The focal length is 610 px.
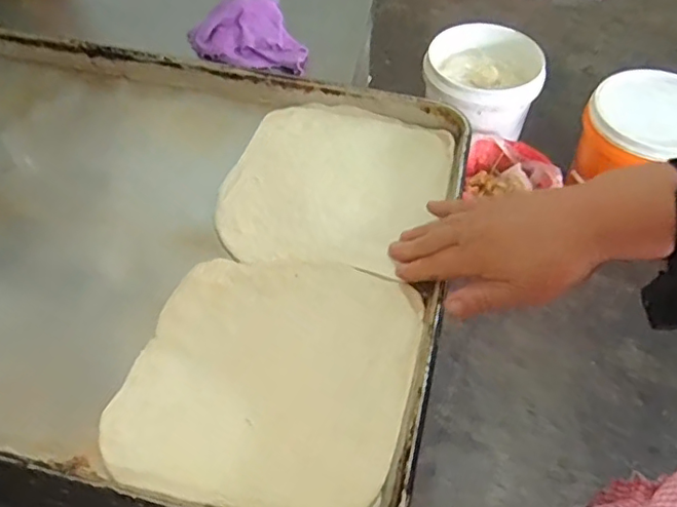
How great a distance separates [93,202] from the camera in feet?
1.77

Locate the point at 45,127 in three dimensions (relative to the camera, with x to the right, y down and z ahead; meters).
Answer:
(-0.288, -0.124, 0.591)

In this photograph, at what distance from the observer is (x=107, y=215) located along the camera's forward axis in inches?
20.90

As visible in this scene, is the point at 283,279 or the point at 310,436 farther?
the point at 283,279

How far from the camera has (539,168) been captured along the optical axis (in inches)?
59.22

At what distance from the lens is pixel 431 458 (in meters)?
1.30

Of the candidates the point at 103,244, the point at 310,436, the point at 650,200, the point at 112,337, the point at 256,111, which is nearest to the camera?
the point at 650,200

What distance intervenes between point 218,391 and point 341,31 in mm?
692

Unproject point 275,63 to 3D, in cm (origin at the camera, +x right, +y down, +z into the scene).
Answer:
(-8.8, -26.8, 84.4)

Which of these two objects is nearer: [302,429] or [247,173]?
[302,429]

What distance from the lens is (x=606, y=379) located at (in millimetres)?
1459

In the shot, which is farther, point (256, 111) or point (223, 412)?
point (256, 111)

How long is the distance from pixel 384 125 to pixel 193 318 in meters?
0.26

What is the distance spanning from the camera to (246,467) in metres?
0.39

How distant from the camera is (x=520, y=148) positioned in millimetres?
1559

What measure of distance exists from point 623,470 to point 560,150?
1171 millimetres

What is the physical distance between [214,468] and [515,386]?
114.2cm

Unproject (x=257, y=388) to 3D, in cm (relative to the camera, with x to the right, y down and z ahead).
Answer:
(-5.7, 9.4, 42.4)

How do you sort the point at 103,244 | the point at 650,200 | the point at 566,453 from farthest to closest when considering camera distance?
the point at 566,453 → the point at 103,244 → the point at 650,200

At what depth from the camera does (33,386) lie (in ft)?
1.39

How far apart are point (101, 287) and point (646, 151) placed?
1.32 meters

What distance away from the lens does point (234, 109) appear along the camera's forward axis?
23.51 inches
